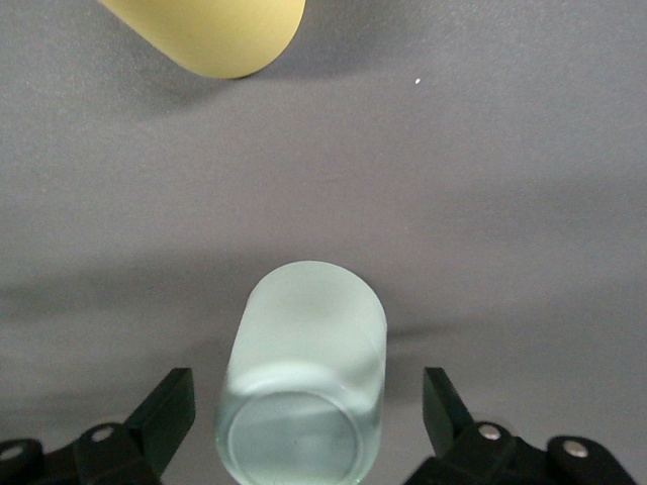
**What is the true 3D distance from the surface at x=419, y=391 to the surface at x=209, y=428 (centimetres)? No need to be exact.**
12 centimetres

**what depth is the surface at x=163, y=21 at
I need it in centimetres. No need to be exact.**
12 centimetres

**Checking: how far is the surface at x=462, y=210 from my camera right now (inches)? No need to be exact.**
8 inches

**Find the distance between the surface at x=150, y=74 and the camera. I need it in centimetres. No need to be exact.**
18 centimetres

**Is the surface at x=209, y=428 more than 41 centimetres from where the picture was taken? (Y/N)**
N

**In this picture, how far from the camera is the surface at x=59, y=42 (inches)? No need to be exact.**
7 inches

